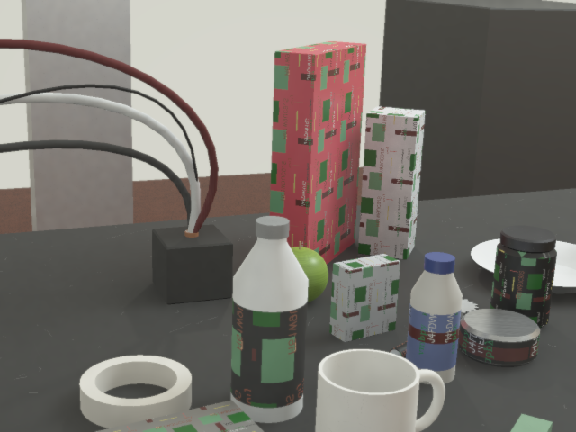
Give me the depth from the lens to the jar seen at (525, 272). about 39.1 inches
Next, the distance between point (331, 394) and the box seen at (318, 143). about 19.0 inches
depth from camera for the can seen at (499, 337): about 36.0 inches
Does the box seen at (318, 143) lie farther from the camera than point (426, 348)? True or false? true
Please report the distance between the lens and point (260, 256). about 30.4 inches
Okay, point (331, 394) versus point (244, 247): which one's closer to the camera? point (331, 394)
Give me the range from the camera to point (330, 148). about 45.9 inches
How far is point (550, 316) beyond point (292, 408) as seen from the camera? about 10.3 inches
